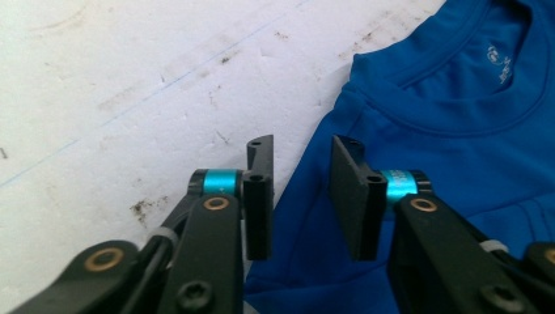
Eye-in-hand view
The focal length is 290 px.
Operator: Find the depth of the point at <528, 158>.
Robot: 0.13 metres.
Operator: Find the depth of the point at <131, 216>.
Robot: 0.10 metres.
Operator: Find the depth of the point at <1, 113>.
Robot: 0.12 metres.
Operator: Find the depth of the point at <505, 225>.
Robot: 0.11 metres.
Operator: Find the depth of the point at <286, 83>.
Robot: 0.13 metres.
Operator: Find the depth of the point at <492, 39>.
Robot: 0.15 metres.
